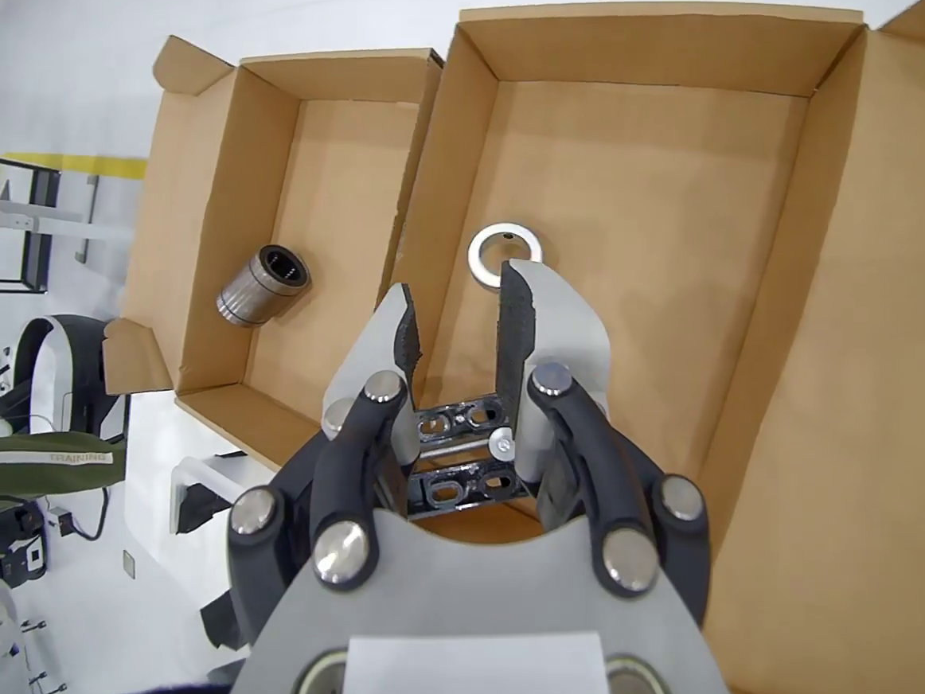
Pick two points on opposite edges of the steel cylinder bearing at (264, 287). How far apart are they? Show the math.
True size ≈ 8.4 cm
Opposite edges: (230, 322), (297, 255)
Apparent size = √((297 - 230)² + (322 - 255)²) = 95 px
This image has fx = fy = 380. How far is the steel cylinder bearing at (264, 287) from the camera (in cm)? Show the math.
Depth = focal length × true size / apparent size = 380 × 8.4 / 95 = 33.6 cm
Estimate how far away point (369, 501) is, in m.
0.07
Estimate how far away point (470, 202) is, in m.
0.29
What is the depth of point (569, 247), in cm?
25.9
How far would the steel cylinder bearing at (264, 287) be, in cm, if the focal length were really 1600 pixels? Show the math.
Depth = focal length × true size / apparent size = 1600 × 8.4 / 95 = 141.5 cm
